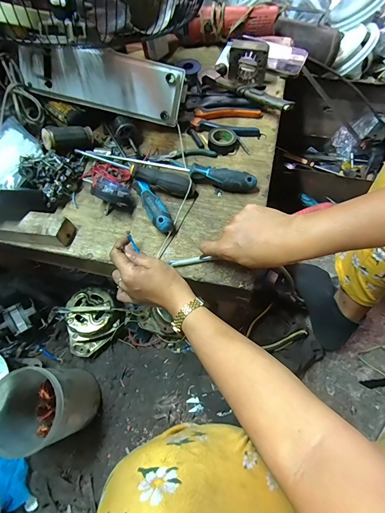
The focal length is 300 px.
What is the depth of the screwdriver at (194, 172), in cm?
52.8
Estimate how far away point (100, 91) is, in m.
0.525
